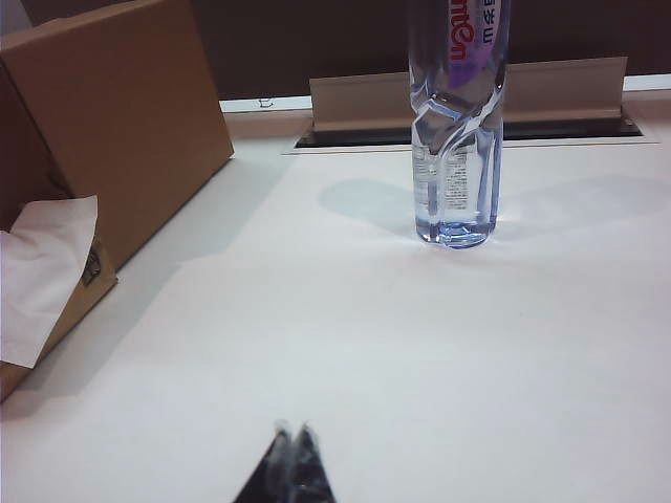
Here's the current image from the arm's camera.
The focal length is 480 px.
Prompt: Relative to my fingertips, how far to the side is the brown cardboard box at (112, 81) (centimeters)? Roughly is fine. Format: JSON Use signs: + is right.
Response: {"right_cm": -17}

Prompt: Along the approach direction, how far must the gripper still advance to reach the bottle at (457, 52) (centimeters)? Roughly is fine. Format: JSON
Response: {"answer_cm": 24}

Prompt: Calculate the tool-frame translation, excluding approach, that aligns the gripper with the bottle. (Unit: centimeters) Roughly is fine. Format: JSON Positive means right and up.
Response: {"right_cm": 7, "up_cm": 3}

